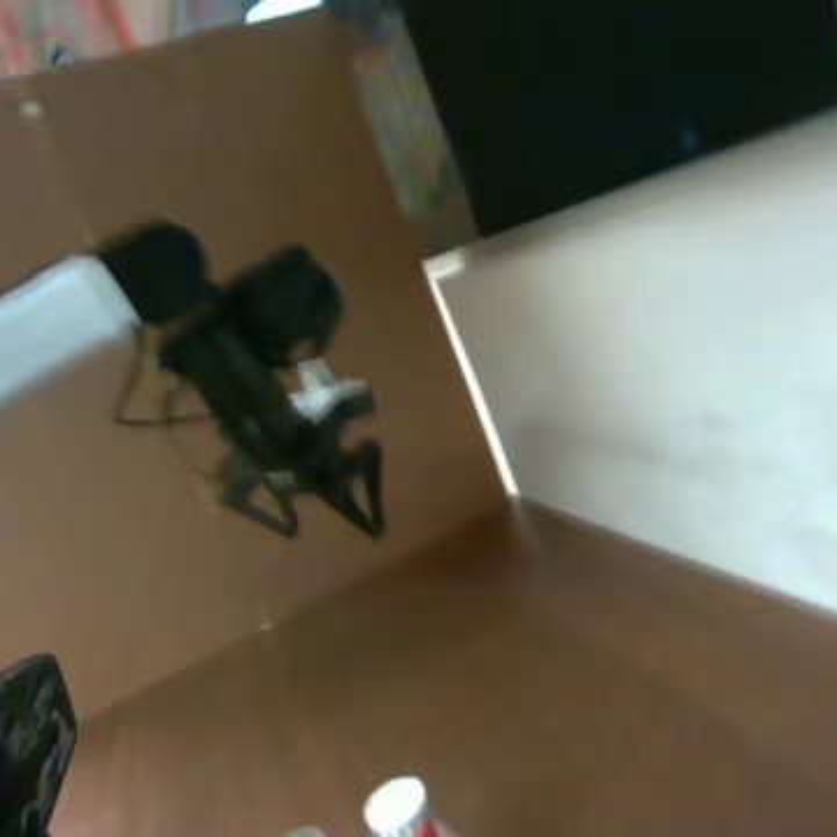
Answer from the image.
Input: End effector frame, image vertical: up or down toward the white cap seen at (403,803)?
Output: Down
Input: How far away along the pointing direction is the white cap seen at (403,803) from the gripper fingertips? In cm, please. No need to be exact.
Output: 21 cm
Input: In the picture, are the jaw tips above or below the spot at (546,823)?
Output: Above
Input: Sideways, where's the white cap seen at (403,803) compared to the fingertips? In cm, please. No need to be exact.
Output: 2 cm to the left
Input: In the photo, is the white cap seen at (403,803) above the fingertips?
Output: No
